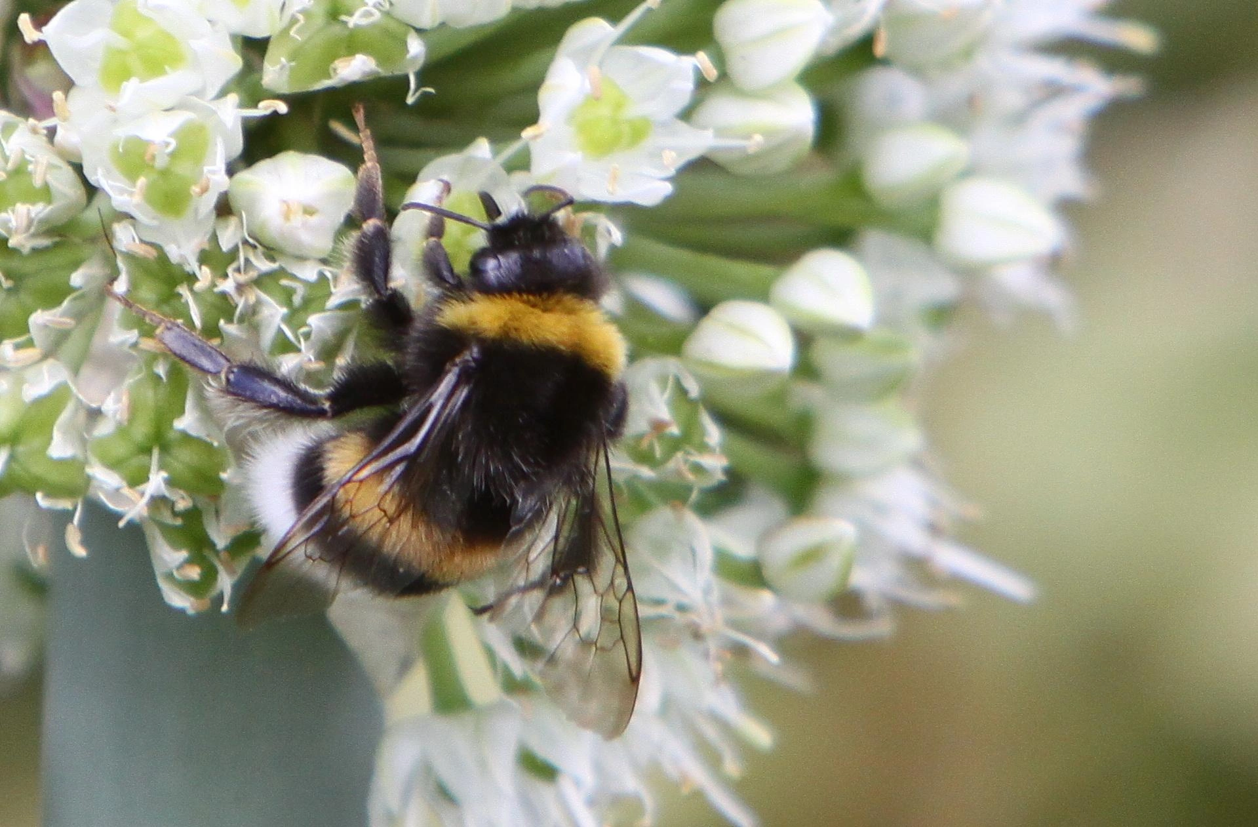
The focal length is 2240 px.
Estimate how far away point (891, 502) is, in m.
0.10
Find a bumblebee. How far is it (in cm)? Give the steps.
Location: (458, 450)
Edges: (357, 107), (604, 732)
Size in the image = √((604 − 357)² + (732 − 107)²) = 672 px
Real size ≈ 2.4 cm
Distance = focal length × real size ÷ size in the image = 2240 × 2.4 ÷ 672 = 8.0 cm
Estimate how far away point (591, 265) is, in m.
0.08
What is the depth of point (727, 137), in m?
0.09
